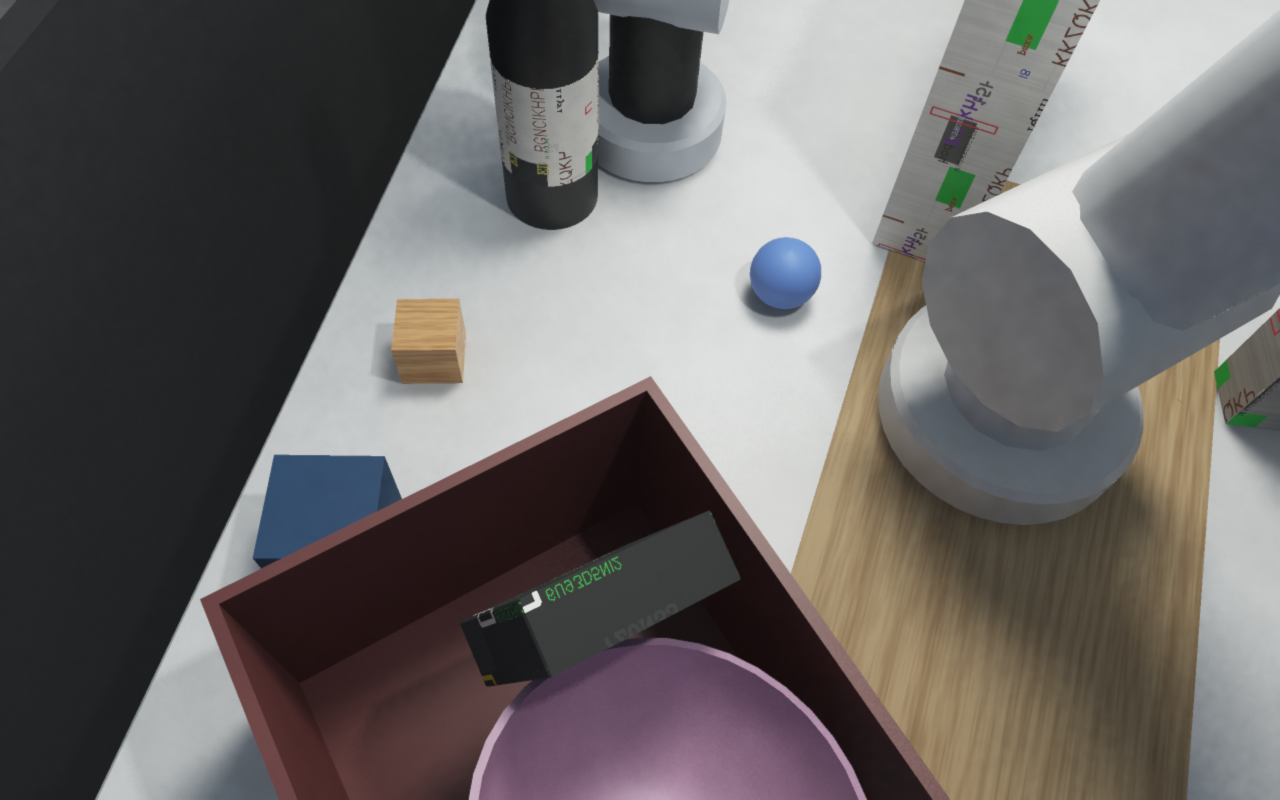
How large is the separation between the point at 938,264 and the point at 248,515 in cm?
37.3

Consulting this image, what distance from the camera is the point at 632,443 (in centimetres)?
45.8

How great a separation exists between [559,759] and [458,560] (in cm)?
11.9

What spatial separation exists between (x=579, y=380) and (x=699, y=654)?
22.8 centimetres

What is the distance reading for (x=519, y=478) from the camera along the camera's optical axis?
1.384 feet

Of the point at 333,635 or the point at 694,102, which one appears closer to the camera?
the point at 333,635

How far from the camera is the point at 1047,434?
49.7 centimetres

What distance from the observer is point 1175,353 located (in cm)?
41.6

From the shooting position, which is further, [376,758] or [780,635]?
[376,758]

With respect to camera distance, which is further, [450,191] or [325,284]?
[325,284]

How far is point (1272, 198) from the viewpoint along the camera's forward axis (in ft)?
1.040

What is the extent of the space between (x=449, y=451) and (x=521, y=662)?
22.3cm

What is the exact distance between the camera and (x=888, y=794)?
1.242 feet

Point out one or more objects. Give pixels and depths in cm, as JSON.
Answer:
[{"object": "block", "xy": [429, 341], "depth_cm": 53.3}]

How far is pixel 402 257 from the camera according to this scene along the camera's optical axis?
1.984ft

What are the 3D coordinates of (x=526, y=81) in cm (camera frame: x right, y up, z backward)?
(-6.1, 17.0, -51.8)

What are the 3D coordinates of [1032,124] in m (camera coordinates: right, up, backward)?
(0.205, 0.144, -0.506)

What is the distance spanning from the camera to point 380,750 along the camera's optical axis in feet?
1.486
